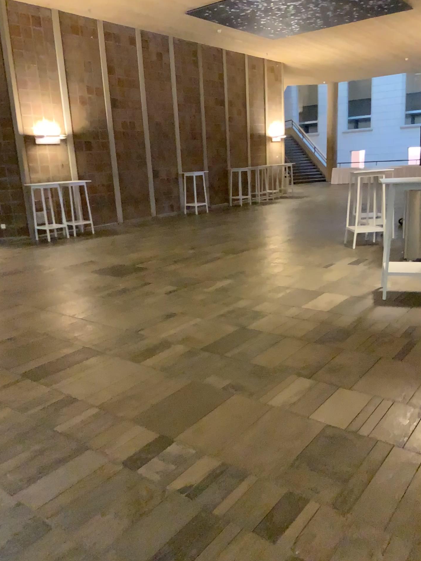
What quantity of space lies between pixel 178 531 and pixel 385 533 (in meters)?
0.84

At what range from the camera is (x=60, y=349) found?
3971mm

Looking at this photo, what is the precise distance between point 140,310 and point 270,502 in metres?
3.01

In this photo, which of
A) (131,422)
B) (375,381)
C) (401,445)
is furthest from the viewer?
(375,381)

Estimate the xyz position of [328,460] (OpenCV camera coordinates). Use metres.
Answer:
(0.59, 0.90, 2.36)

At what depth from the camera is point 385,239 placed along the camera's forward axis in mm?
4696

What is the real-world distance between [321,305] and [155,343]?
1765 mm

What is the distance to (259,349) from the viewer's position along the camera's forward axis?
3.76 meters

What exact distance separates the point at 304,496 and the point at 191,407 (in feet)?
3.26

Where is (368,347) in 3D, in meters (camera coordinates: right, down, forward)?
(1.23, 0.52, 3.69)

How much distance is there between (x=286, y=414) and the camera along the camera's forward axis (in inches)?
111

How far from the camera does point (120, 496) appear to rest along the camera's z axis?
2.19 metres

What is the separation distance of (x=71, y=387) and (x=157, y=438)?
0.96 m

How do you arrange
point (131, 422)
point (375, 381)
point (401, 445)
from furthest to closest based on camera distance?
point (375, 381) → point (131, 422) → point (401, 445)

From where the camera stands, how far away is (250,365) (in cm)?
349

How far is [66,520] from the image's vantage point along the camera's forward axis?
81.0 inches

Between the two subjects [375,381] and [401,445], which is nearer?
[401,445]

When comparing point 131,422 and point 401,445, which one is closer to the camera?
point 401,445

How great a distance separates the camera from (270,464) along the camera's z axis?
2.35 m

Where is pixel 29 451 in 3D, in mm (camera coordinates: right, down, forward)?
(-983, 930, 2571)

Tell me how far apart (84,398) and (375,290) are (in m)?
3.24

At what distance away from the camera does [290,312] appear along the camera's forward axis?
460 cm
